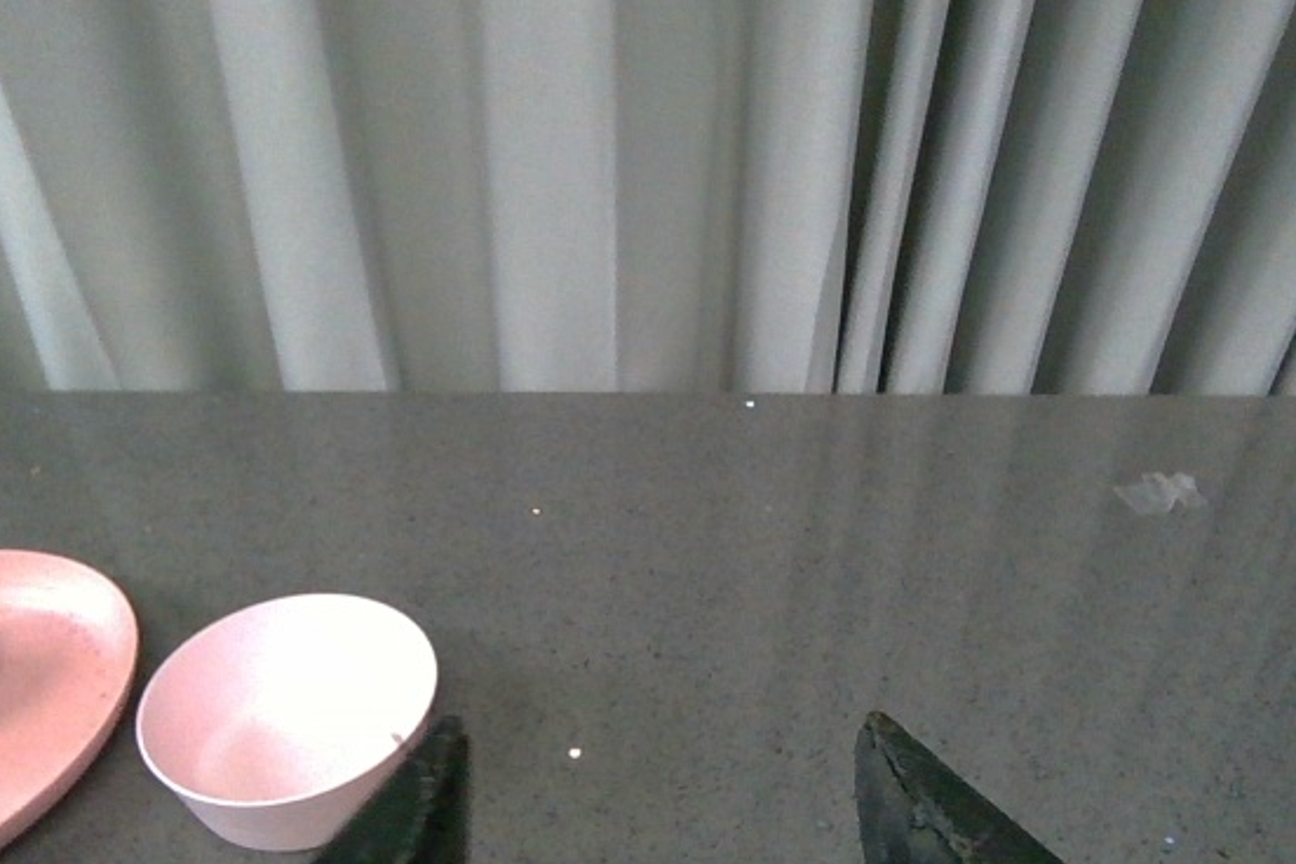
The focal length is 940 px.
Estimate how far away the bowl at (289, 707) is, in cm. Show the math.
Actual size ≈ 12.1 cm
Edge pixels: (191, 811), (382, 604)
Size in the image = √((382 − 191)² + (811 − 604)²) = 282 px
Depth = focal length × actual size / size in the image = 940 × 12.1 / 282 = 40.3 cm
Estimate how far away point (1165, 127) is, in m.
0.60
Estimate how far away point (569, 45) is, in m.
0.57
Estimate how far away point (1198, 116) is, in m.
0.59
